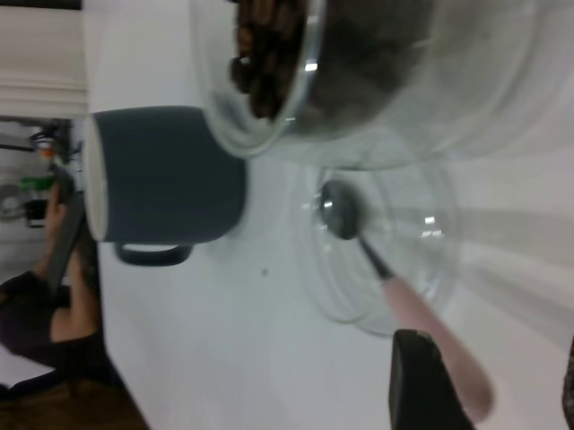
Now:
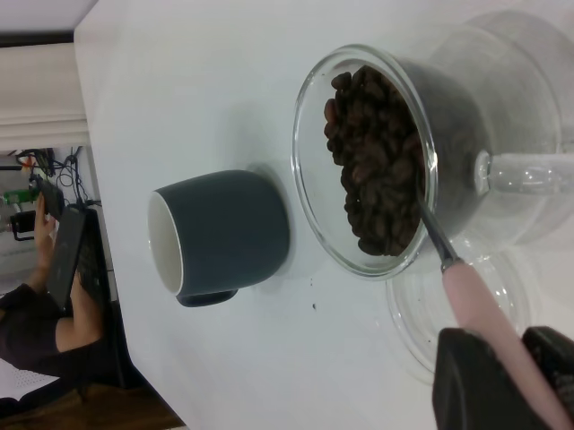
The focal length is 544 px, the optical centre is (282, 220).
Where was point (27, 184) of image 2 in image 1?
[45, 172]
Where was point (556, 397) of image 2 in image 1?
on the gripper
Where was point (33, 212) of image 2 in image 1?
[47, 200]
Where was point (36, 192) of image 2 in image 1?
[52, 180]
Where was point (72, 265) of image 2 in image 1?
[68, 249]
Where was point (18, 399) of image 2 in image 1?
[10, 386]
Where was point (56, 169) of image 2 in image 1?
[72, 156]
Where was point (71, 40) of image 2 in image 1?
[78, 8]
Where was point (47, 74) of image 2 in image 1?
[51, 40]
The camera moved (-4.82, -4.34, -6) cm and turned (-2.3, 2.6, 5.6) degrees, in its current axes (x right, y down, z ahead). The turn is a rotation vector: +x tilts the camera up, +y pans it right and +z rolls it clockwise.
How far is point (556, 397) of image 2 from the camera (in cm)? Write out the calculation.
In image 1: it moves with the camera, so can't triangulate
Estimated depth ≈ 11.0 cm
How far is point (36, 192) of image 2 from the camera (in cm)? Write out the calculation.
In image 1: (52, 180)
Lens distortion: small
Without the rotation = (52, 180) rotated by (2.3, -2.6, -5.6) degrees = (18, 181)
Parallax in x = 18 - 36 = -18 px
Pixels from centre = 18 - 282 = -264 px
Depth = (focal length · move right - pixels from centre · move ahead) / parallax = (544 · (-4.82) - (-264) · (-6)) / (-18) = (-2622.08 - 1584) / (-18) = -4206.08 / (-18) = 233.7 cm
